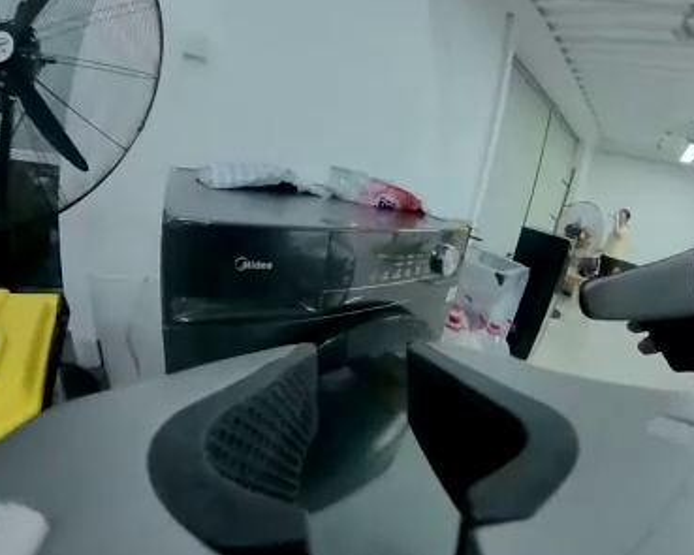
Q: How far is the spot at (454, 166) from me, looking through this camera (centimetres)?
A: 163.2 cm, roughly.
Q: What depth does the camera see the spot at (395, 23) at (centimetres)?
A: 97.6 cm.
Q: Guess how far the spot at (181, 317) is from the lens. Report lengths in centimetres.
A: Maybe 32.5 cm.
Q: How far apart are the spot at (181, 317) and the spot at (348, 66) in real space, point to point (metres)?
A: I get 1.146 m.
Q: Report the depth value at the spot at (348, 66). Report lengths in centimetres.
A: About 97.4 cm from the camera.
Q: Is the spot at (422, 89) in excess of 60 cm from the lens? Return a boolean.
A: true
